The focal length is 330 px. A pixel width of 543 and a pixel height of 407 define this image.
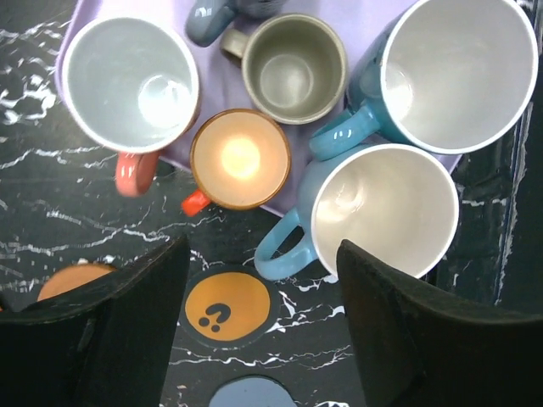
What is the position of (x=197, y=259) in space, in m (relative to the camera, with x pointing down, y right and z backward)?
(0.046, -0.058, -0.286)

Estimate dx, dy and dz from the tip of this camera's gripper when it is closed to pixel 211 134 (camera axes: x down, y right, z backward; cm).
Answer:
(-6.5, -3.3, -6.5)

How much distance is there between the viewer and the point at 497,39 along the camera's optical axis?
0.580 feet

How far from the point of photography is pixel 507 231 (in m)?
0.304

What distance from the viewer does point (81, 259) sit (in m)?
0.277

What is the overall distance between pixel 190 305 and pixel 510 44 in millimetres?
286

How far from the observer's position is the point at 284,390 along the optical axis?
317mm

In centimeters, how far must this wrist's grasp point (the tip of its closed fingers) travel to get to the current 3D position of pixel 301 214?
5.9

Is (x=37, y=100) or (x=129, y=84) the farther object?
(x=37, y=100)

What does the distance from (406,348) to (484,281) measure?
0.985 ft

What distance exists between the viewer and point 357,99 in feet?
0.669

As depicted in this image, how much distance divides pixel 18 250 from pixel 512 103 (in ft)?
1.183

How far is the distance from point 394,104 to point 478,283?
193 mm

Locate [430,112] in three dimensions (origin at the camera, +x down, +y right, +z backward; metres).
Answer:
(-0.067, 0.119, -0.237)

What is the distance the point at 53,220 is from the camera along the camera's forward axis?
269 mm

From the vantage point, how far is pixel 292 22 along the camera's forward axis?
204 mm

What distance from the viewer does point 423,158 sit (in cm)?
17.4

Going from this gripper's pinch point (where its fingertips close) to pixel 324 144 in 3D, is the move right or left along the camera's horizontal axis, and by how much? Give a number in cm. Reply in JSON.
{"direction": "right", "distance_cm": 3.5}

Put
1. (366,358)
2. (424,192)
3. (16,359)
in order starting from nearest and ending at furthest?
(16,359), (366,358), (424,192)

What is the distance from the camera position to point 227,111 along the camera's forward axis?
0.207 m

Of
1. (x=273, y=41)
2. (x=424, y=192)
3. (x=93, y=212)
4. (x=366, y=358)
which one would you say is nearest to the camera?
(x=366, y=358)

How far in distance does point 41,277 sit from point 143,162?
0.539 feet

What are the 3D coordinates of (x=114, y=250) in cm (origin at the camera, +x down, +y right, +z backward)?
(3.8, -12.6, -27.8)

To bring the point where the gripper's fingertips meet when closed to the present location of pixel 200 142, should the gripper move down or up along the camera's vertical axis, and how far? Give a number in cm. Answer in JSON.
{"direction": "up", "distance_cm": 5.9}

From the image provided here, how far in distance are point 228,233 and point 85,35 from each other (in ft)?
0.563

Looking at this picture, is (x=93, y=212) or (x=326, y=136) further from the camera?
(x=93, y=212)

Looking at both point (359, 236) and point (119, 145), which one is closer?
point (119, 145)
